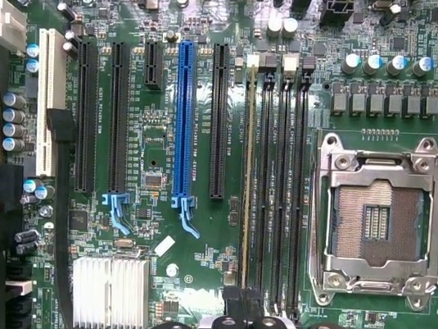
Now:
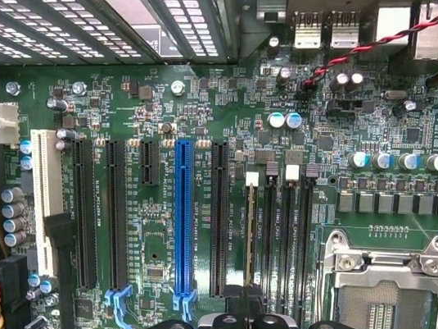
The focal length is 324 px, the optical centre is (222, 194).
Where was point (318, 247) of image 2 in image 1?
[314, 150]
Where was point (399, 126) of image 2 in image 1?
[387, 36]
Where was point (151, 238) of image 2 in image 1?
[151, 144]
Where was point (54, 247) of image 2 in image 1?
[55, 140]
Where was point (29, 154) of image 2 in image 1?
[36, 57]
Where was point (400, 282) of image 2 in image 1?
[394, 180]
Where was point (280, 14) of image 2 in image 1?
out of view
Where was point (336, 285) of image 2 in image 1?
[332, 185]
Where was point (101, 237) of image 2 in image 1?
[101, 144]
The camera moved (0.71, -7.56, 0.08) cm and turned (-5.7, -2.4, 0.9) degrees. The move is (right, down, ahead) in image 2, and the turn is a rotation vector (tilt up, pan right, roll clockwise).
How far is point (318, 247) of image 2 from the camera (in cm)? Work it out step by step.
Same point in image 1: (314, 150)
Lens distortion: small
With the camera's turn undone = (314, 150) rotated by (5.7, 2.4, -0.9) degrees = (330, 114)
Parallax in y = 114 - 247 = -133 px
Pixels from centre = 114 - 194 = -80 px
Depth = (focal length * move down - pixels from centre * move ahead) / parallax = (324 * (-7.56) - (-80) * 0.08) / (-133) = (-2449.44 - (-6.4)) / (-133) = -2443.04 / (-133) = 18.4 cm
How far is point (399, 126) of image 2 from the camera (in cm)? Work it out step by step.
Same point in image 1: (387, 36)
Lens distortion: small
With the camera's turn undone = (387, 36) rotated by (5.7, 2.4, -0.9) degrees = (412, -13)
Parallax in y = -13 - 126 = -139 px
Pixels from centre = -13 - 194 = -207 px
Depth = (focal length * move down - pixels from centre * move ahead) / parallax = (324 * (-7.56) - (-207) * 0.08) / (-139) = (-2449.44 - (-16.56)) / (-139) = -2432.88 / (-139) = 17.5 cm
